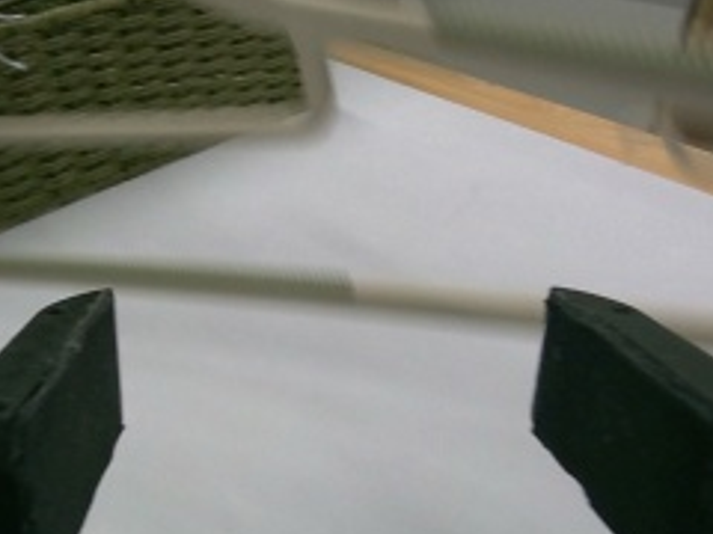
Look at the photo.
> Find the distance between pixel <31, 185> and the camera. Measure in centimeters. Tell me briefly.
The depth of pixel <31, 185> is 39 centimeters.
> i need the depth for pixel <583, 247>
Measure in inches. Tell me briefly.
The depth of pixel <583, 247> is 15 inches.
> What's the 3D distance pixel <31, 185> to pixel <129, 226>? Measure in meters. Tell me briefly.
In the real scene, pixel <31, 185> and pixel <129, 226> are separated by 0.07 meters, point to point.
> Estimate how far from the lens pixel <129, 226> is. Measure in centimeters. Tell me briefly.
Pixel <129, 226> is at a depth of 39 centimeters.
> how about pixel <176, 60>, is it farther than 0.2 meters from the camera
yes
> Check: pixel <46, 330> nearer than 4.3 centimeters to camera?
no
